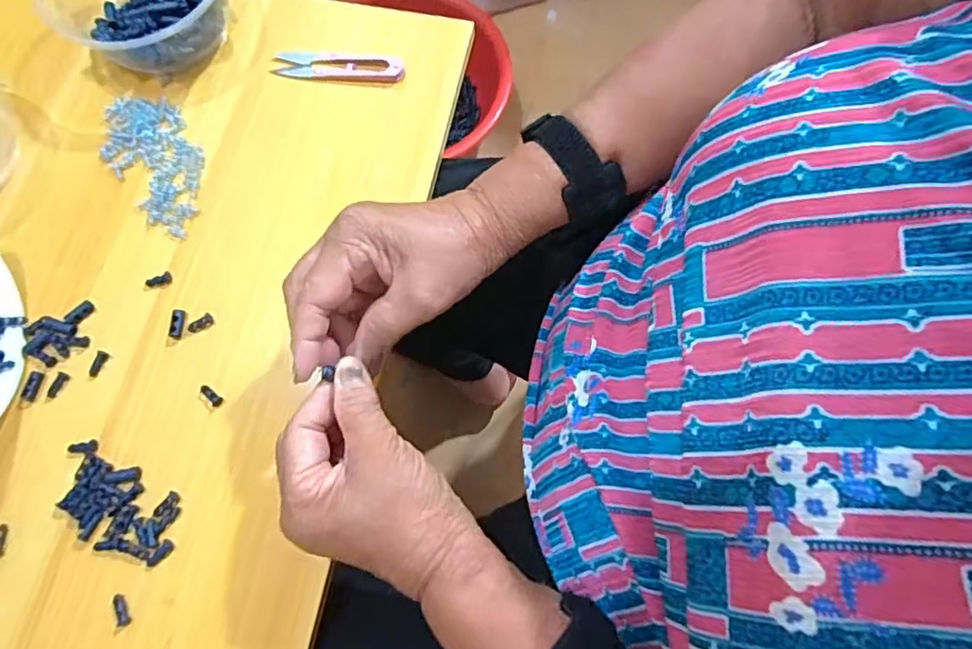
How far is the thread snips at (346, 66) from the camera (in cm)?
46.9
